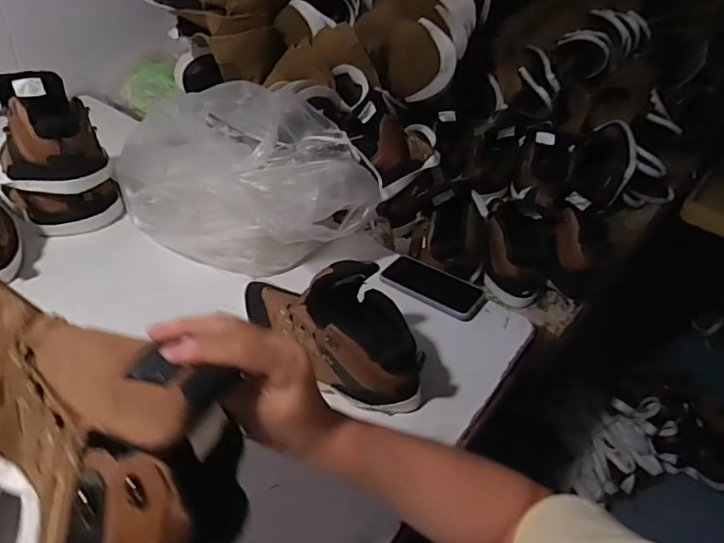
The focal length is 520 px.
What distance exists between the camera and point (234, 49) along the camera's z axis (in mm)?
1059

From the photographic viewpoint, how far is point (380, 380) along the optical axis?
597 millimetres

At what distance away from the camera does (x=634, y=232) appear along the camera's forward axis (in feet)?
3.94

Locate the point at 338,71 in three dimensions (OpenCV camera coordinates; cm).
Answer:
(-5.1, -42.7, 110.3)

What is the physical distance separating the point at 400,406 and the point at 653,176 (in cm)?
99.4

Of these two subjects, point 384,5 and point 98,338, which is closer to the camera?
point 98,338

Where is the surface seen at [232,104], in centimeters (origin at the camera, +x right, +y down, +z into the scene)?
(-22.0, -28.4, 87.9)

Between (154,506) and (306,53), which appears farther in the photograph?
(306,53)

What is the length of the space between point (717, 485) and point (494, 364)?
3.893ft

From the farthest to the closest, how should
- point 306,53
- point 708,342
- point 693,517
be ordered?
point 708,342 > point 693,517 > point 306,53

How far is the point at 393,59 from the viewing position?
1.27 meters

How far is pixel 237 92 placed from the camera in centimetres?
89.9

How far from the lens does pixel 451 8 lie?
4.118 ft

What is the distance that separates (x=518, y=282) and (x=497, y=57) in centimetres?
95.2

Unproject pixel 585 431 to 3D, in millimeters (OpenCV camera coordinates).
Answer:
(584, 419, 1357)

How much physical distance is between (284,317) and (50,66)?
1.00 meters

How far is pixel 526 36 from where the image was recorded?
1.40 metres

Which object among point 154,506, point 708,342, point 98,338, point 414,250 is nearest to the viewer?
point 154,506

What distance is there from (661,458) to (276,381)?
1.52 meters

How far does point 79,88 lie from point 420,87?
84.3 cm

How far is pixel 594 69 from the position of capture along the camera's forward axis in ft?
4.77

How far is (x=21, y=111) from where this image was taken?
74.7cm

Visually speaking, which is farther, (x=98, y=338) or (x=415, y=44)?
(x=415, y=44)
